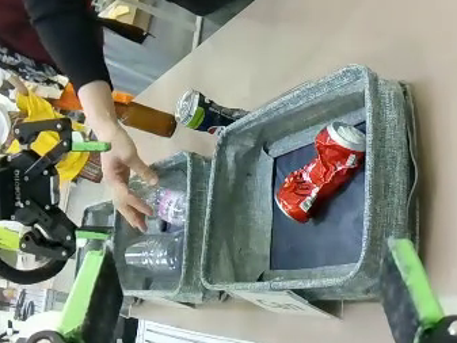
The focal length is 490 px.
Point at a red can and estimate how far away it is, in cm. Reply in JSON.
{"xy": [316, 174], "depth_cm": 54.8}
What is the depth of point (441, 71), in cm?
48.1
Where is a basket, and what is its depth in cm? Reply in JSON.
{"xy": [316, 84], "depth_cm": 53.0}
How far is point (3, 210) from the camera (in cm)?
45.5
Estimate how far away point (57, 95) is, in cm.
269.7
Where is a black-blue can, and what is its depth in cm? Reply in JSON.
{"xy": [198, 110], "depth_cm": 68.8}
